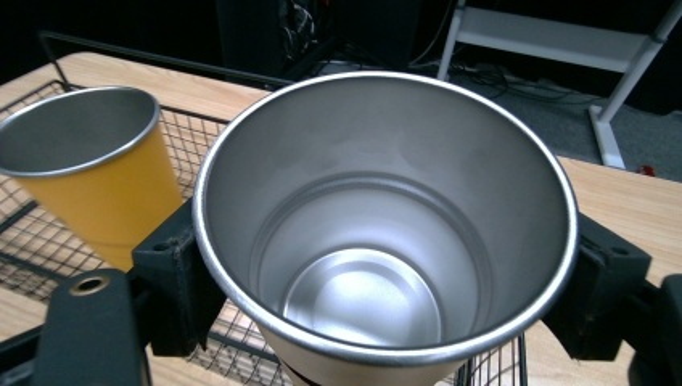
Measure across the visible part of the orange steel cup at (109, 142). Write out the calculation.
Real size ≈ 8.5 cm
Opposite edges: (52, 211), (150, 95)
Apparent size = √((150 - 52)² + (211 - 95)²) = 152 px
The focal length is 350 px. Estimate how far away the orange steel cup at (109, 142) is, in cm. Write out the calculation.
Distance from the camera = focal length · real size / apparent size = 350 · 8.5 / 152 = 19.6 cm
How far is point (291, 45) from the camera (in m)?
1.609
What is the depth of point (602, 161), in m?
1.348
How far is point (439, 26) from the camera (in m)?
1.769
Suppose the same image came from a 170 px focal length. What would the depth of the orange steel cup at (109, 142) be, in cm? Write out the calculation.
Distance from the camera = focal length · real size / apparent size = 170 · 8.5 / 152 = 9.5 cm
